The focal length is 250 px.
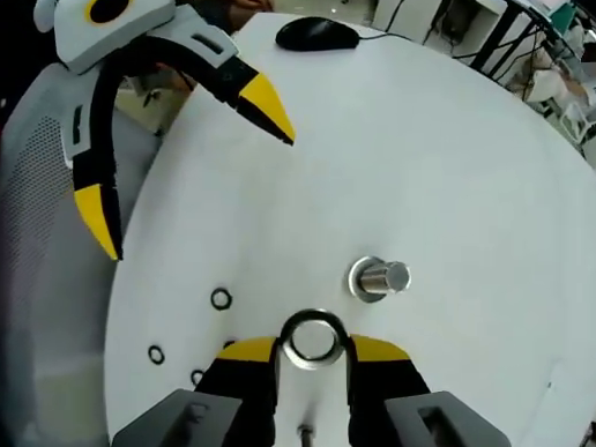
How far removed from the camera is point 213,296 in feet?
0.628

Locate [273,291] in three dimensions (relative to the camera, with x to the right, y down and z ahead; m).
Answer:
(-0.020, 0.055, 0.194)

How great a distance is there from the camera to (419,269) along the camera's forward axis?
0.652 ft

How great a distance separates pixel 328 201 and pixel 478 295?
0.182m

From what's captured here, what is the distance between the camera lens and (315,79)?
9.93 inches

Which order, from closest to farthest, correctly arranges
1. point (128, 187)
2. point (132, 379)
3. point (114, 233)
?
1. point (114, 233)
2. point (132, 379)
3. point (128, 187)

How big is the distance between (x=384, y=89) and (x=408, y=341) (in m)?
0.274

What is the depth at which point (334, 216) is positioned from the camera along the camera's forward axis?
0.689 feet

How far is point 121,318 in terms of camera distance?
0.183m

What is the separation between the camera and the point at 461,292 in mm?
193

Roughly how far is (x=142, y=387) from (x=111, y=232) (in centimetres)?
16.8

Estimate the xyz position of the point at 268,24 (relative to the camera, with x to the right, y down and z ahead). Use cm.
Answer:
(-4.8, -31.2, 28.9)

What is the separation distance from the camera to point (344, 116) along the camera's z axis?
23.8 centimetres

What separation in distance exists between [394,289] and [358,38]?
32.2 centimetres

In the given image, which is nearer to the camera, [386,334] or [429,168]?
[386,334]

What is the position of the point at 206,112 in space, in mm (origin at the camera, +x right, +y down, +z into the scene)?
(-102, -123, 239)

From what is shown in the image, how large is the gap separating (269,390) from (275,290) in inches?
5.13

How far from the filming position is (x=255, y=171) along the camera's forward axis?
0.220 metres

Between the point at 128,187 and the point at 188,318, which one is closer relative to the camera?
the point at 188,318

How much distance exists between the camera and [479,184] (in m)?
0.222

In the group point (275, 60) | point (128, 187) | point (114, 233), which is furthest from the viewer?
point (275, 60)

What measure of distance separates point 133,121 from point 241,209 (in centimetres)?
16.0
